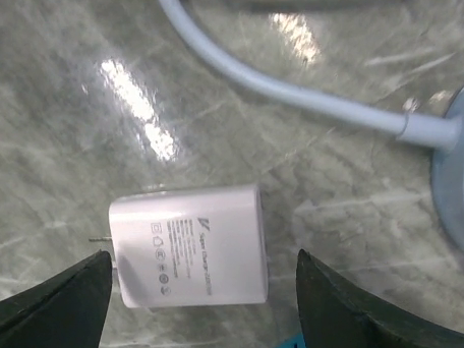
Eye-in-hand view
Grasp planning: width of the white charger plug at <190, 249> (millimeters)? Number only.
58
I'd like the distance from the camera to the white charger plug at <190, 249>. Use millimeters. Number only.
153
